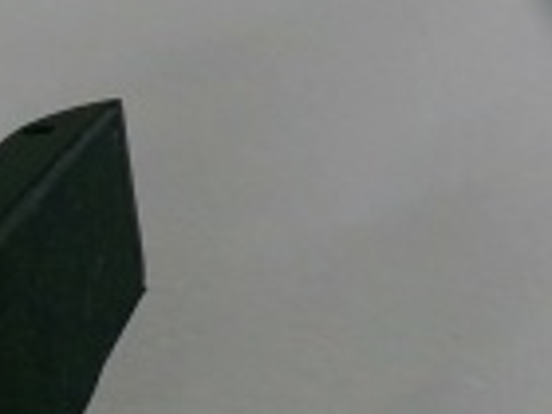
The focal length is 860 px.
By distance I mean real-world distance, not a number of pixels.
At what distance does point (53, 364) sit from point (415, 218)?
5.02 inches

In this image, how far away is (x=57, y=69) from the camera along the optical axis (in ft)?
0.715

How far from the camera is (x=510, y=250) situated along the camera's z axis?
19.9cm

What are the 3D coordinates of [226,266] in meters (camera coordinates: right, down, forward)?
(-0.010, 0.013, 0.194)

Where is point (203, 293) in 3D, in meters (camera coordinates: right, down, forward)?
(-0.015, 0.019, 0.191)

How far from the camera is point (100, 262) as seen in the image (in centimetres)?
9.7

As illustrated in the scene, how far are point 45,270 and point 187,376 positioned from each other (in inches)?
3.97

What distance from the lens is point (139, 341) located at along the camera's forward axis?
0.186 metres

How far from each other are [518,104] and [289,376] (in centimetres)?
9.4

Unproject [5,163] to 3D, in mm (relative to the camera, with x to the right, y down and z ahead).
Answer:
(-27, -5, 91)

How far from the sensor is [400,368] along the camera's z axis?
0.603 ft

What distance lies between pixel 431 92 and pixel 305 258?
0.058 m

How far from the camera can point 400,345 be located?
0.187 m

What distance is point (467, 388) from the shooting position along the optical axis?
182mm

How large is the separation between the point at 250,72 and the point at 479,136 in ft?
0.199

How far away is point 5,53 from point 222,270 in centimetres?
7.9

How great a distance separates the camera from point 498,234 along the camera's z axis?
0.201m

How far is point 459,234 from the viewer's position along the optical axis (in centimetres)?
20.0
